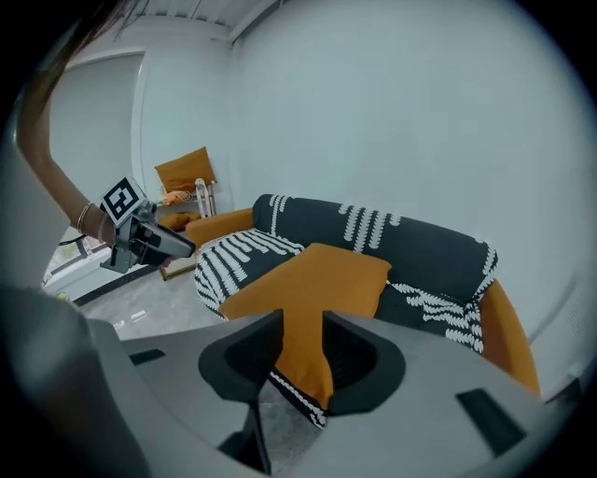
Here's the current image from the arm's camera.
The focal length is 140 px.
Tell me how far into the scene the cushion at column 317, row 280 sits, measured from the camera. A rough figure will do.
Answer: 44cm.
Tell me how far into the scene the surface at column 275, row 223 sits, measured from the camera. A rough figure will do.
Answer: 107cm.
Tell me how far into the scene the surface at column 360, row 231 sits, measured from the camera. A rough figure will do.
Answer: 67cm.
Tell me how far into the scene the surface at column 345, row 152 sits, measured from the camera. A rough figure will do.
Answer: 67cm.
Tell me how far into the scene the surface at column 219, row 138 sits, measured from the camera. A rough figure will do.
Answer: 125cm.
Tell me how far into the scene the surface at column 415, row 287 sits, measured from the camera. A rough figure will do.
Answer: 51cm.
